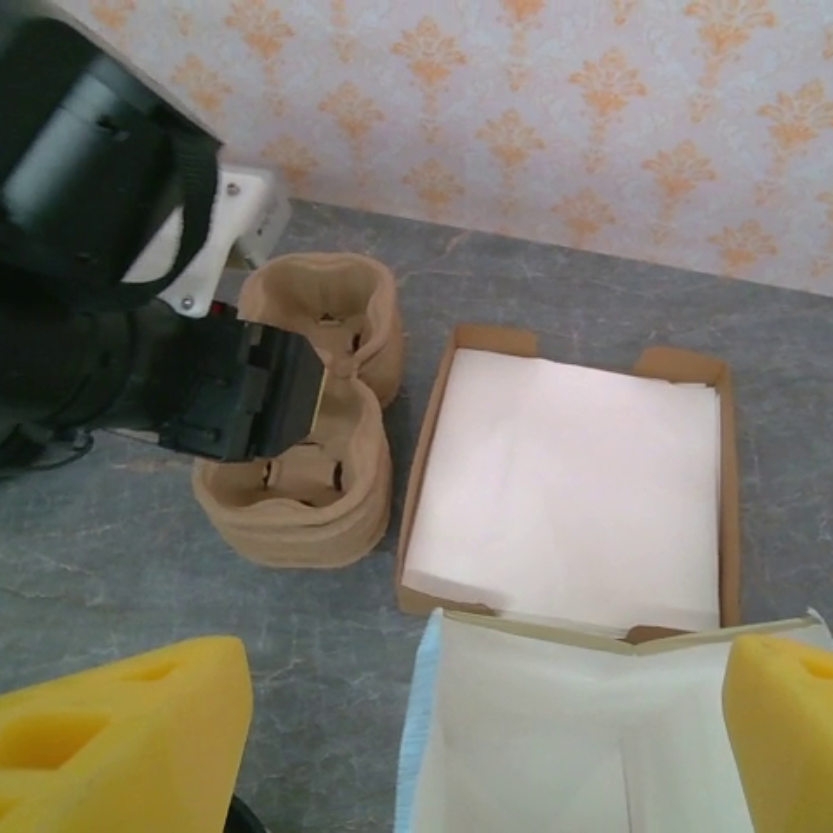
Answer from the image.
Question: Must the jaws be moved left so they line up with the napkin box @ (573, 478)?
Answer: Nope.

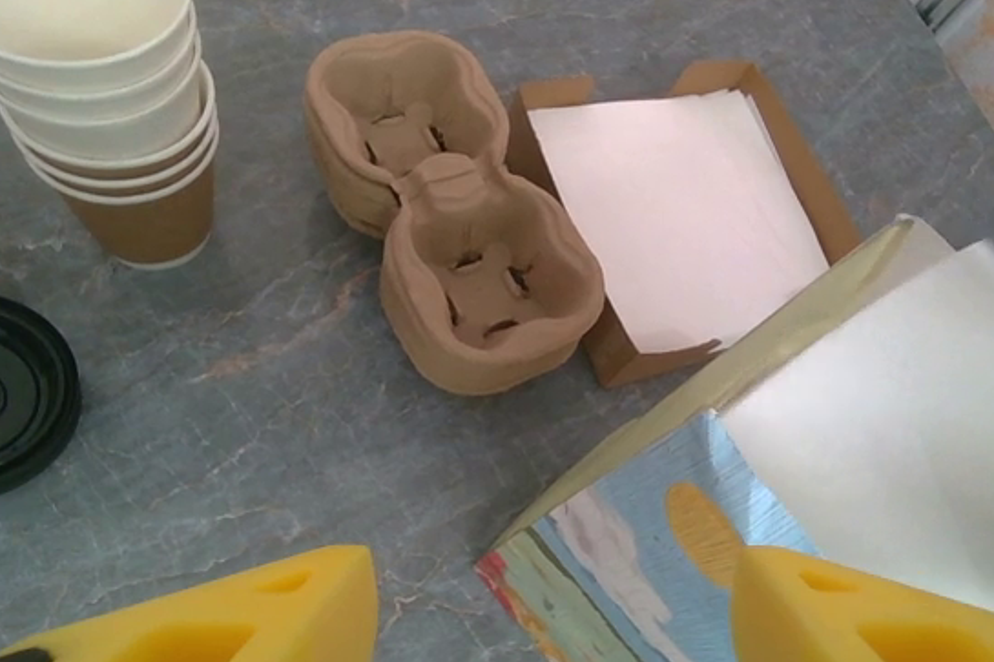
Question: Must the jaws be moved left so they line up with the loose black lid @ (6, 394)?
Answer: Yep.

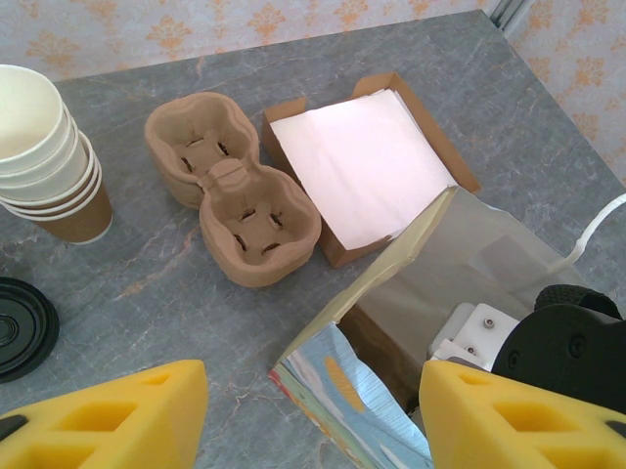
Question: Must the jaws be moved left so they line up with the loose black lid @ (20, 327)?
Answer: Yep.

